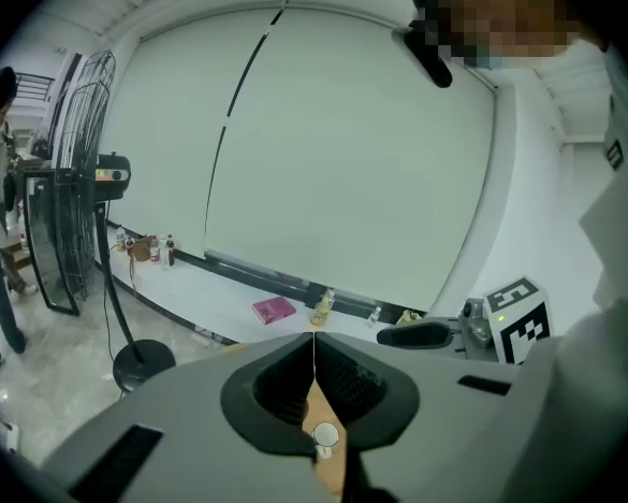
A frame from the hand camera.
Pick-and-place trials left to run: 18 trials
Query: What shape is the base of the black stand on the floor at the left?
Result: The base of the stand is round.
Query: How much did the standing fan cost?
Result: Can't tell from the photo.
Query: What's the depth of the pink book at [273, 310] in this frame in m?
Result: The depth is 0.935m.
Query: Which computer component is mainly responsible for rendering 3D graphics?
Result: The GPU (graphics processing unit)
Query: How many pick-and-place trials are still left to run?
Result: 18 trials
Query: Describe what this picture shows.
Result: A wide-angle view over a gripper's closed black jaws shows a room with large pale blinds, a white ledge holding bottles and other items, a black standing fan on the left, and people at the edges.
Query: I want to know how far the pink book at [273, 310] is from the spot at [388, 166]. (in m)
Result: Just about 1.063m.
